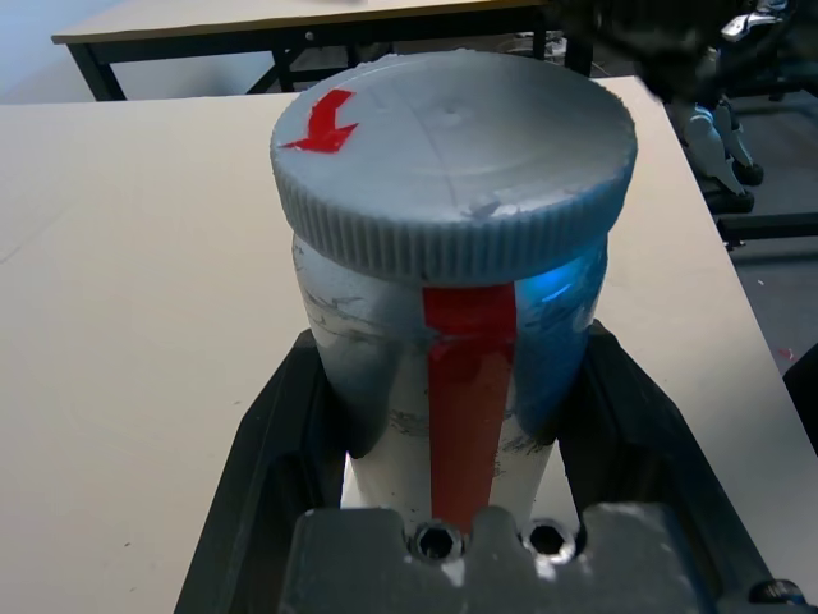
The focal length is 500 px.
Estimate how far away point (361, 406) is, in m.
0.100
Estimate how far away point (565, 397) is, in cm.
10.2
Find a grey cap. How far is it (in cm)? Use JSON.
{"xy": [455, 166], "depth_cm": 7.4}
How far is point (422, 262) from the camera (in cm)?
7.0
